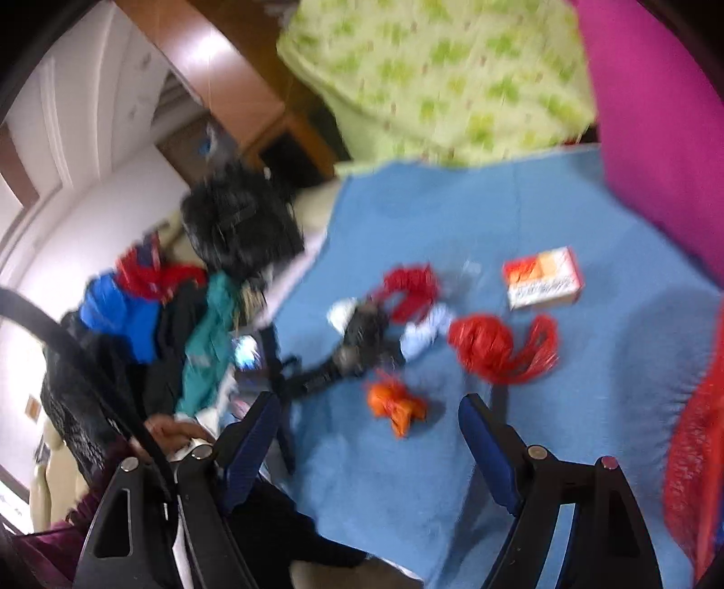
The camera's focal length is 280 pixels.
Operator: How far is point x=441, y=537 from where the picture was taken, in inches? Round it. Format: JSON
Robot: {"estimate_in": 7}
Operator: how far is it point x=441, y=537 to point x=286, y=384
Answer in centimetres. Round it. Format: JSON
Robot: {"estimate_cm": 25}
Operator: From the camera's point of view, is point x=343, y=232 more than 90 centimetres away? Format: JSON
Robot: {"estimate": false}
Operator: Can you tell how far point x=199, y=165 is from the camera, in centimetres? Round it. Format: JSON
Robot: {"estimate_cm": 348}
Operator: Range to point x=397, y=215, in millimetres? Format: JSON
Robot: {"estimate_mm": 613}
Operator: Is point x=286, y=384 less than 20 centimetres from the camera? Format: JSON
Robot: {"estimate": false}
